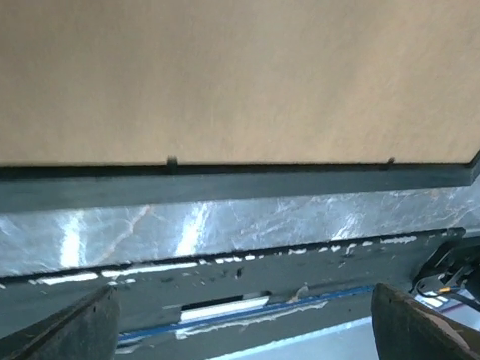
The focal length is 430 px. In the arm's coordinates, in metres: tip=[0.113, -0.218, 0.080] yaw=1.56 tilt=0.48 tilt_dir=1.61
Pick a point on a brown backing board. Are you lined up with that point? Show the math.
Brown backing board: at (10, 81)
Where the gripper would land: (173, 180)
Gap right in the image ≈ -0.045 m
Gap up in the image ≈ 0.058 m
Image right, in the arm's axes = (cos(yaw), sin(yaw)) = (cos(1.56), sin(1.56)) = (0.011, 1.000)
Image up, in the arm's axes = (-sin(yaw), cos(yaw)) = (-1.000, 0.011)
Move = gap right * image right + gap up * image up = -0.045 * (0.011, 1.000) + 0.058 * (-1.000, 0.011) = (-0.058, -0.044) m
Target = tip + move = (0.113, -0.218) + (-0.058, -0.044) = (0.055, -0.262) m
Length of the move = sqrt((-0.058)^2 + (-0.044)^2) = 0.073 m
Lined up (within 0.02 m)? 0.073 >= 0.02, so no
